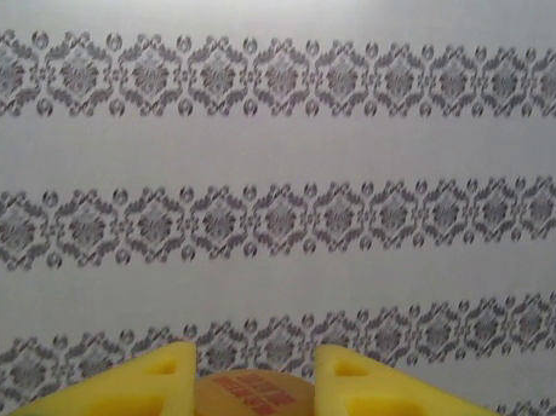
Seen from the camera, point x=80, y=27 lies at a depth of 38.8 centimetres.
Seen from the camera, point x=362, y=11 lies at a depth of 45.0 centimetres.
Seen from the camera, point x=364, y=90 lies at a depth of 46.3 centimetres.
